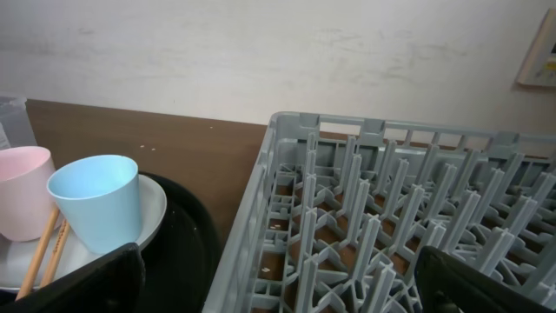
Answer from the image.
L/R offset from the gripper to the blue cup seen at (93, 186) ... left by 200 mm
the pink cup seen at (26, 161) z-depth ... 315 mm
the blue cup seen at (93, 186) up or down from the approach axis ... down
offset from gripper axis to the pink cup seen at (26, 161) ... left by 282 mm, down by 65 mm
